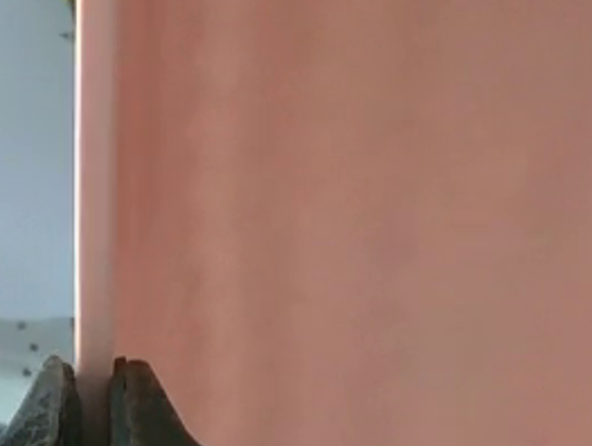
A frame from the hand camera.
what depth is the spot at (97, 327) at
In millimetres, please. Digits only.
128
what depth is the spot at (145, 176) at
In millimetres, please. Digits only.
204
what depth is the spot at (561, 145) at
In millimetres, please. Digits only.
242
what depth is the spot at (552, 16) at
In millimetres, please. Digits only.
233
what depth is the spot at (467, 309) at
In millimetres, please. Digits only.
244
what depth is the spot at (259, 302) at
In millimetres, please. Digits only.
221
